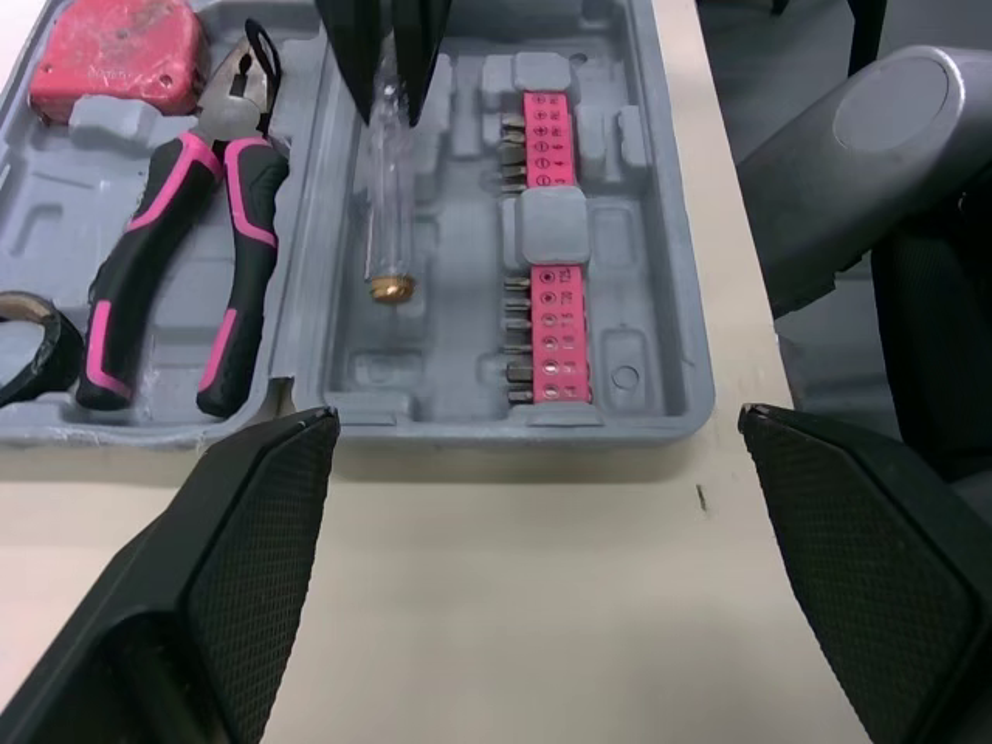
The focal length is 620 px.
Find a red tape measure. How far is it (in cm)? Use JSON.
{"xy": [118, 55], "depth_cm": 23.3}
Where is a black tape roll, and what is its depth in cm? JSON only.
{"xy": [24, 347], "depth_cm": 19.4}
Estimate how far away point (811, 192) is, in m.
0.36
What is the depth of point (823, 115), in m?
0.35
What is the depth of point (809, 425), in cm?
8.3
